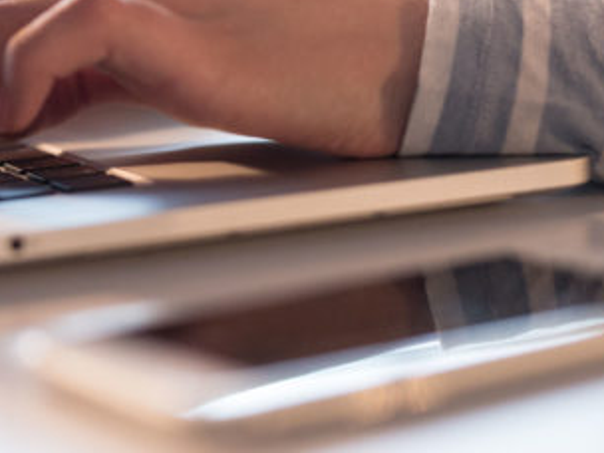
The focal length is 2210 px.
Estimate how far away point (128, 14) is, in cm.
47.7
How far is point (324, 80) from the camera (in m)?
0.494
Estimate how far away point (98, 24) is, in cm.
47.4
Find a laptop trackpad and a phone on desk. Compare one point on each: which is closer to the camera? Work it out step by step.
Laptop trackpad: at (173, 146), depth ≈ 53.5 cm
Phone on desk: at (364, 342), depth ≈ 39.8 cm
Comparison: 39.8 < 53.5
Answer: phone on desk
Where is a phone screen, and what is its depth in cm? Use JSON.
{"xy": [406, 308], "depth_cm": 41.3}
